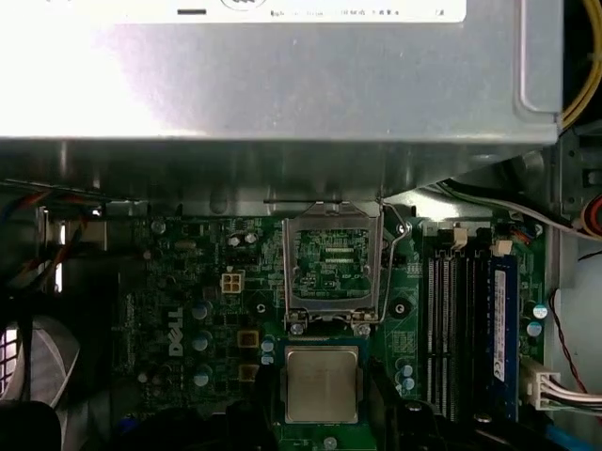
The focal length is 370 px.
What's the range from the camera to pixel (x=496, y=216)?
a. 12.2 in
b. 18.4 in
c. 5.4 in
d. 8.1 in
d

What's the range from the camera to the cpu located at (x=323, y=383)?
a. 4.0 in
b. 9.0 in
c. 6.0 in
c

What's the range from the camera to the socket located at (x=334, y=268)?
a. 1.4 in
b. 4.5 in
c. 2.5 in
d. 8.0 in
d

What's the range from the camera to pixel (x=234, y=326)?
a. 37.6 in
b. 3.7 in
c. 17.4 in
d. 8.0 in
d

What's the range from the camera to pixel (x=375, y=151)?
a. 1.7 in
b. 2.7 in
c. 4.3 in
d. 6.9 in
b

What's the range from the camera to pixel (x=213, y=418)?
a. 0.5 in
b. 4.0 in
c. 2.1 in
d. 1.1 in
b

